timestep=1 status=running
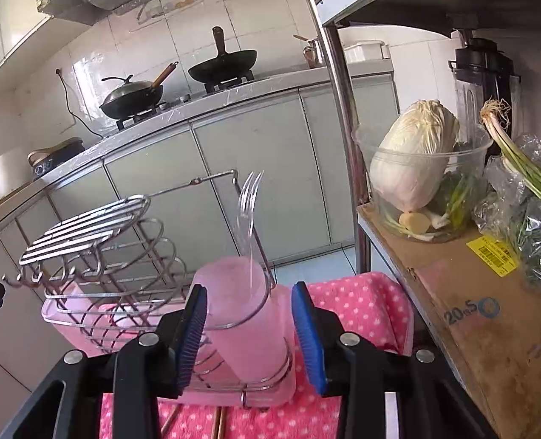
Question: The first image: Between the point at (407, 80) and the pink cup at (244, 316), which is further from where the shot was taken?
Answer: Probably the point at (407, 80).

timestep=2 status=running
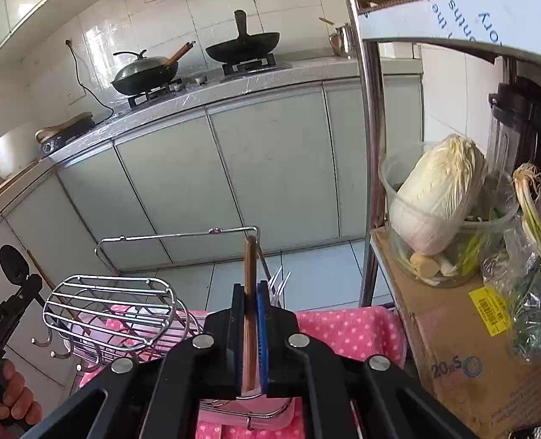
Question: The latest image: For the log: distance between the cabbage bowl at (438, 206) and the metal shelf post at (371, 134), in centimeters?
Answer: It comes to 16.8 centimeters.

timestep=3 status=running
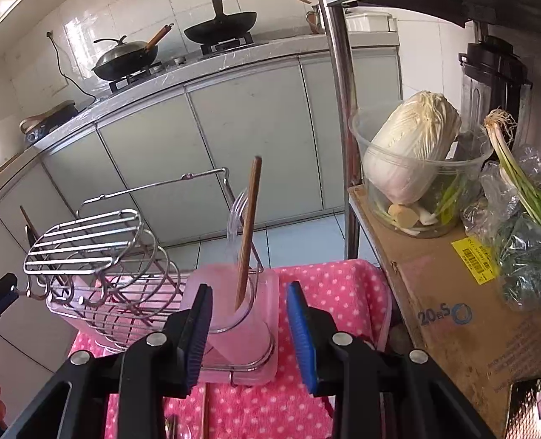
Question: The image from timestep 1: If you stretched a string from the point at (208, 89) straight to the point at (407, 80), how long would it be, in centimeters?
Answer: approx 84.3 centimeters

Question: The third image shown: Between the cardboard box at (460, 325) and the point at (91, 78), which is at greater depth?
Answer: The point at (91, 78) is further.

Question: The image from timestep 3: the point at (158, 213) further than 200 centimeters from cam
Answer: no

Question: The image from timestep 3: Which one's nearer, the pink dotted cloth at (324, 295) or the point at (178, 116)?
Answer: The pink dotted cloth at (324, 295) is nearer the lens.

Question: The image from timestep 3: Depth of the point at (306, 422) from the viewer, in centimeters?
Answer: The point at (306, 422) sits about 23.2 centimeters away.

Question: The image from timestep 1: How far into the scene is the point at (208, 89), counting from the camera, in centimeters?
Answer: Depth: 106.5 centimeters.

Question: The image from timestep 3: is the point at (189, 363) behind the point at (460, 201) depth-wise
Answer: no

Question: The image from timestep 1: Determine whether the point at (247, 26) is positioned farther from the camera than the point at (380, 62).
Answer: yes

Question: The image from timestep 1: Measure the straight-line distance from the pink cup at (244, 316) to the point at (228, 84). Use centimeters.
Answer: Around 112.2 centimeters.

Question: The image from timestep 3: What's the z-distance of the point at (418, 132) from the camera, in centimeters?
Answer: Somewhere near 32.1 centimeters.

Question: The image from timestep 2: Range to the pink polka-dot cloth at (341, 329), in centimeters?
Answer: That's 35.3 centimeters.

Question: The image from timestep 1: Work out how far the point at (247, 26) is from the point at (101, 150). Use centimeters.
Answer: They're about 99.4 centimeters apart.

